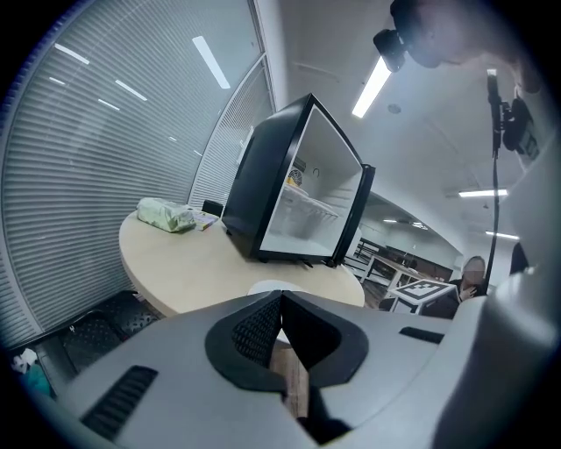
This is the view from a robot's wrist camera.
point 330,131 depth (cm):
34.7
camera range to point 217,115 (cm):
77.7
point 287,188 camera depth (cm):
35.8
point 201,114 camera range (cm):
63.9
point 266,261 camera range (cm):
36.7
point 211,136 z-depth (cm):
83.3
